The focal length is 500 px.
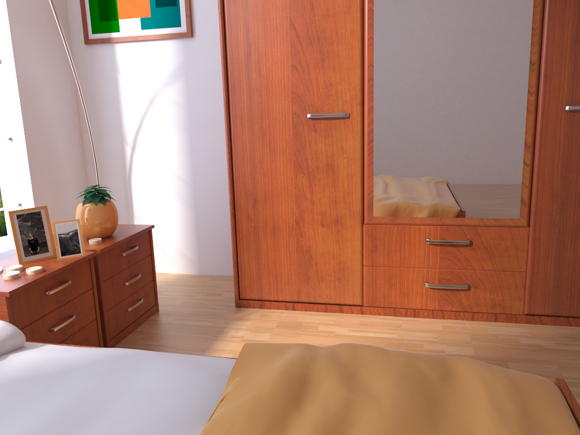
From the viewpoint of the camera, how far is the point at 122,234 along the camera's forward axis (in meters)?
2.18

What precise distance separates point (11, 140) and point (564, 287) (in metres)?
2.67

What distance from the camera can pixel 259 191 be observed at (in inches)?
90.5

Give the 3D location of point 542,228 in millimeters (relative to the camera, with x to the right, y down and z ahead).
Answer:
(1040, 45, 2065)

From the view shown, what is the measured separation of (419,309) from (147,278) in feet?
4.12

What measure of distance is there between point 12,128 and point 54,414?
1.89 m

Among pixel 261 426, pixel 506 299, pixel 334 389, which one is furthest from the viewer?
pixel 506 299

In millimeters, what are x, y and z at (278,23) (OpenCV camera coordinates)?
(-49, -822, 2127)

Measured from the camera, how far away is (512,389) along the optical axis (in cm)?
107

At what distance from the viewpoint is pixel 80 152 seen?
116 inches

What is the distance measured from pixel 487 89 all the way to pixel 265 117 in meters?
0.92

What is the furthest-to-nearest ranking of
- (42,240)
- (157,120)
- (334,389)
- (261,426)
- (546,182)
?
1. (157,120)
2. (546,182)
3. (42,240)
4. (334,389)
5. (261,426)

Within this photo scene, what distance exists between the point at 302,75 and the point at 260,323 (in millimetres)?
1106

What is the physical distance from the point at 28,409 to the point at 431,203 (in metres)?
1.64

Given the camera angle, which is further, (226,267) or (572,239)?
(226,267)

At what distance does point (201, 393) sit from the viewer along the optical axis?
1.13 meters

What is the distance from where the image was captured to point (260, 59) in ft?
7.13

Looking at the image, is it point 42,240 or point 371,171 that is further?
point 371,171

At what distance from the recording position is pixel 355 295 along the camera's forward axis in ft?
7.55

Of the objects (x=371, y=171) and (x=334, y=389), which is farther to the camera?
(x=371, y=171)

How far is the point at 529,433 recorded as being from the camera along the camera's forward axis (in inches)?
36.7

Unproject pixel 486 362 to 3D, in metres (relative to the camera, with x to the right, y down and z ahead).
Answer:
(0.72, 0.53, 1.85)

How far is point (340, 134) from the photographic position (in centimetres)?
217
